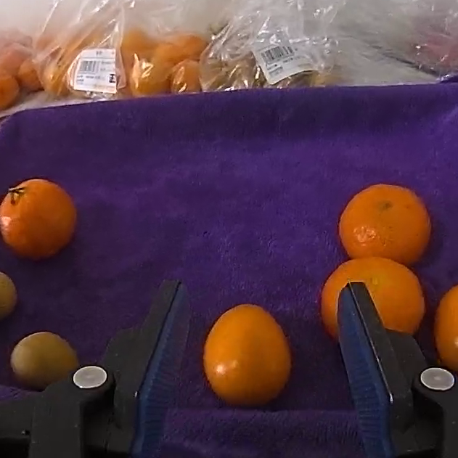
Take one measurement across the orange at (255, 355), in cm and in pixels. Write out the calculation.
True size ≈ 3.2 cm
Edge pixels: (202, 355), (292, 355)
Size in the image = 292 - 202 = 90 px
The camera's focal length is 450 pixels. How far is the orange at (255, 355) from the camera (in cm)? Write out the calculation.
Distance = focal length * true size / size in the image = 450 * 3.2 / 90 = 16.0 cm
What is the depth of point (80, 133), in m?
0.277
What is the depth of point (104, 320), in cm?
18.8
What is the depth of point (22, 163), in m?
0.262
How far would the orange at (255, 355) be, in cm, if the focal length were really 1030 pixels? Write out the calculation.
Distance = focal length * true size / size in the image = 1030 * 3.2 / 90 = 36.6 cm
